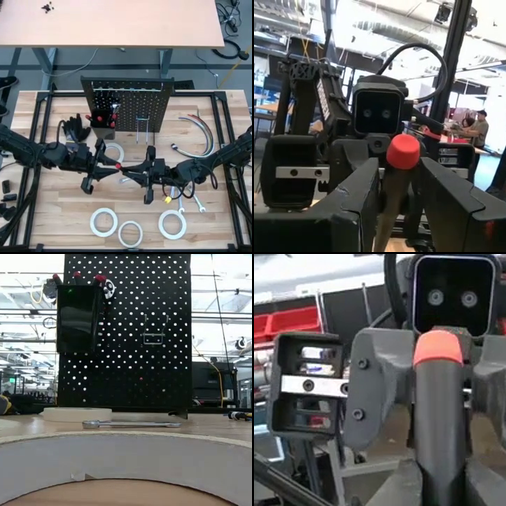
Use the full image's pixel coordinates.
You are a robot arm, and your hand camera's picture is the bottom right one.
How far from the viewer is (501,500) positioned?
7.5 centimetres

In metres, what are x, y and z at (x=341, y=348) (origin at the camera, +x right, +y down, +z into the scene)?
(-0.021, -0.017, 0.218)

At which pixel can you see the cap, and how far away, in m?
[437,346], 0.112 m

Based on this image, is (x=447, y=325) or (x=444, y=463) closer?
(x=444, y=463)

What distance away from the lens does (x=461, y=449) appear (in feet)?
0.335

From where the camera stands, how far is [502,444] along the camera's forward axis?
14.7 cm

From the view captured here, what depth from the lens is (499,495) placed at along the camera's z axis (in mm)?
78

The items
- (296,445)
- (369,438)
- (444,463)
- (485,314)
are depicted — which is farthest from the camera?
(296,445)

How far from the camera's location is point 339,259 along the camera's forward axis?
193.15 inches

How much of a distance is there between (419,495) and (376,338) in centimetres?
11.8

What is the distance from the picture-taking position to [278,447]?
90.26 inches

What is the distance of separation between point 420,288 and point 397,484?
0.498ft

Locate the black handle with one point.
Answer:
[437, 459]

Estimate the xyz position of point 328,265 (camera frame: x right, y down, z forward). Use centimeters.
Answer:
(-62.1, -140.4, 491.3)

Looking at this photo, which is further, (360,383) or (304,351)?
(304,351)

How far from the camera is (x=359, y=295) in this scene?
12.726 ft

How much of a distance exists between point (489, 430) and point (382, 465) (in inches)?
95.38

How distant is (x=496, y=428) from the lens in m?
0.134

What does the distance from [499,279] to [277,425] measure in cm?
14.3
